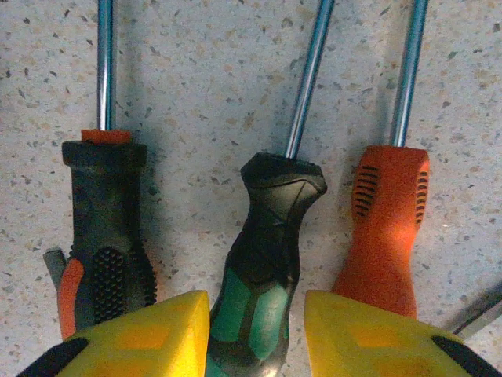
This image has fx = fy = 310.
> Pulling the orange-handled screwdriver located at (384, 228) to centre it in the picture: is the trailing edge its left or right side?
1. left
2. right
2.
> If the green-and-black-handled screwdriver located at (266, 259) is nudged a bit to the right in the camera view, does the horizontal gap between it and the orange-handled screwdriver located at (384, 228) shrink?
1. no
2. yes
2.
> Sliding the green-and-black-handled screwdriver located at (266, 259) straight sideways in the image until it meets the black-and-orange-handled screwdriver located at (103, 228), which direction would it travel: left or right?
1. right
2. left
2.
